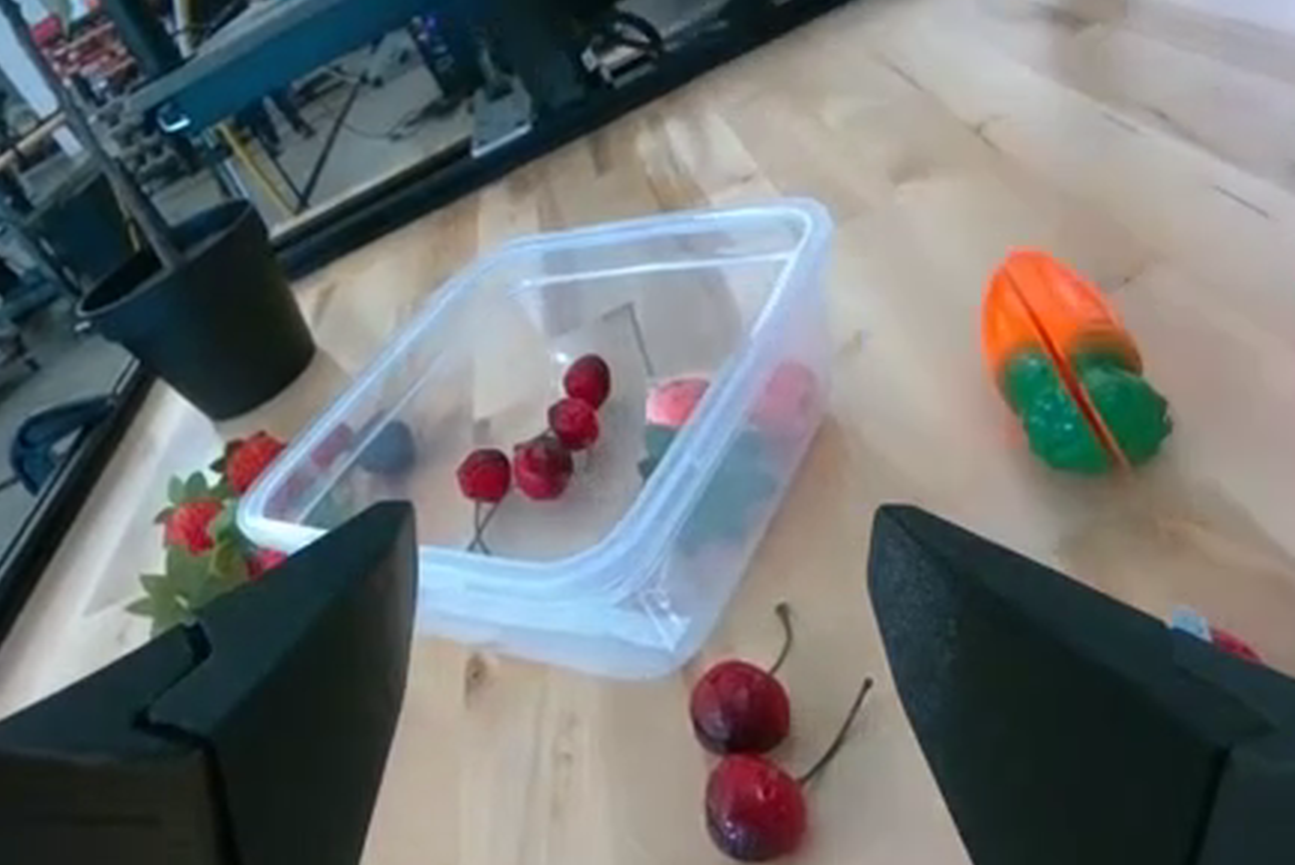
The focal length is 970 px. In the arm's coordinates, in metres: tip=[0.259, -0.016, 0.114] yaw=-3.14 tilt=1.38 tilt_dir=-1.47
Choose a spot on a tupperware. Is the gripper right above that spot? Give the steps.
Tupperware: at (611, 459)
Where the gripper would land: below the picture
Offset right in the picture ≈ -0.059 m
Offset up in the picture ≈ 0.211 m
Picture right, in the arm's axes = (cos(yaw), sin(yaw)) = (cos(-3.14), sin(-3.14)) = (-1.000, -0.002)
Picture up, in the arm's axes = (-sin(yaw), cos(yaw)) = (0.002, -1.000)
Move = offset right × picture right + offset up × picture up = -0.059 × (-1.000, -0.002) + 0.211 × (0.002, -1.000) = (0.059, -0.211) m
New position = tip + move = (0.259, -0.016) + (0.059, -0.211) = (0.318, -0.227) m
Distance to move = √(0.059² + (-0.211)²) = 0.219 m
Lined up (within 0.02 m)? 0.219 ≥ 0.02, so no
